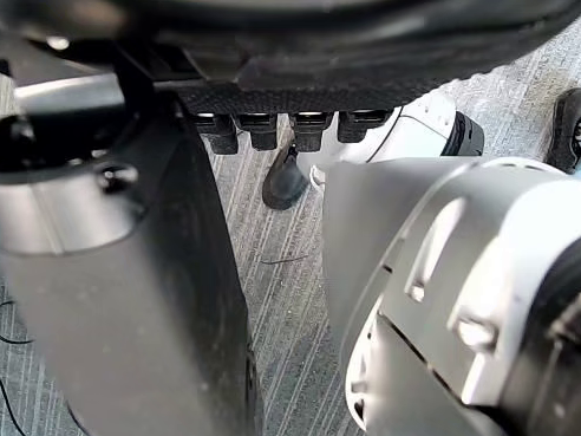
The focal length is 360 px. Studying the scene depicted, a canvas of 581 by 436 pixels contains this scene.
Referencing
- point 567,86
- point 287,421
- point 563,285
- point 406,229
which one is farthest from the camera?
point 287,421

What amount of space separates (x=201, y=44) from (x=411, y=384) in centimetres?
9.7

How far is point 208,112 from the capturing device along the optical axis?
0.088m

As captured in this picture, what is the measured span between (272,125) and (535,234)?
79 mm

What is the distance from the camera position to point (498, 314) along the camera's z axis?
87 mm

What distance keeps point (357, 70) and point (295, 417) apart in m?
0.834

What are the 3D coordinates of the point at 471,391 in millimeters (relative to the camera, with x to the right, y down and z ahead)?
(41, 39, 82)

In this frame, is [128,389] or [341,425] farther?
[341,425]

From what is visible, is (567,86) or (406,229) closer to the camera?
(406,229)

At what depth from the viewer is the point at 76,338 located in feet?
0.168

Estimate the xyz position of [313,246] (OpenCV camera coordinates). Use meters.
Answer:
(0.041, 0.053, 0.655)

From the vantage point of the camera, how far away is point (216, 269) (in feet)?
0.221

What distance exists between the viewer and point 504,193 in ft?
0.327

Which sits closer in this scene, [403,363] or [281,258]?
[403,363]

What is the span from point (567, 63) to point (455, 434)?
0.676 m

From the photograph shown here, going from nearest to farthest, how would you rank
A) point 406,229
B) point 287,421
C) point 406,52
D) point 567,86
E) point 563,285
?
point 406,52
point 563,285
point 406,229
point 567,86
point 287,421

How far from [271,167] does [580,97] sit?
1.598 ft

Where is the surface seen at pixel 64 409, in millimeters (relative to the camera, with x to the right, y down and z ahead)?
(-516, 436, 797)

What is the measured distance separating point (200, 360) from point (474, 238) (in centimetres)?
7.6

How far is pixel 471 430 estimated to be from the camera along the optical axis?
0.078 metres

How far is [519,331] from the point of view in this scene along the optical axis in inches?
3.32

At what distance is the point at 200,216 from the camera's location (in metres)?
0.063

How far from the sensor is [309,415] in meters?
0.756
